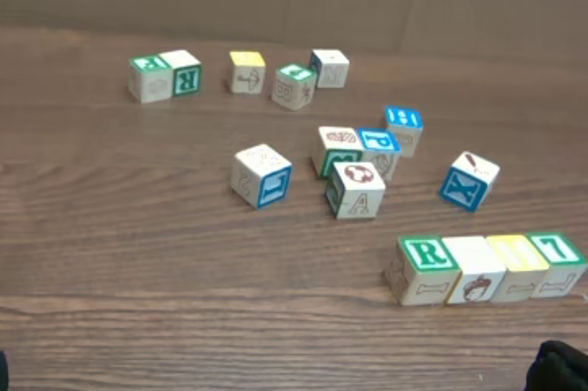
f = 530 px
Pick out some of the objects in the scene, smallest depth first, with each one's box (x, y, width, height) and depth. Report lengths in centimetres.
wooden alphabet block: [383, 237, 78, 68]; 30.5 cm
wooden alphabet block: [443, 237, 64, 68]; 31.2 cm
wooden alphabet block: [487, 235, 62, 68]; 31.9 cm
wooden alphabet block: [526, 232, 62, 67]; 32.5 cm
wooden alphabet block: [231, 144, 61, 65]; 35.9 cm
wooden alphabet block: [326, 162, 59, 57]; 36.2 cm
wooden alphabet block: [440, 151, 60, 60]; 39.8 cm
wooden alphabet block: [312, 127, 52, 51]; 40.0 cm
wooden alphabet block: [357, 128, 44, 54]; 40.6 cm
wooden alphabet block: [383, 105, 41, 52]; 43.8 cm
wooden alphabet block: [128, 55, 44, 49]; 46.1 cm
wooden alphabet block: [161, 50, 40, 47]; 47.5 cm
wooden alphabet block: [271, 63, 46, 47]; 48.5 cm
wooden alphabet block: [226, 52, 39, 42]; 49.5 cm
wooden alphabet block: [310, 49, 39, 39]; 52.4 cm

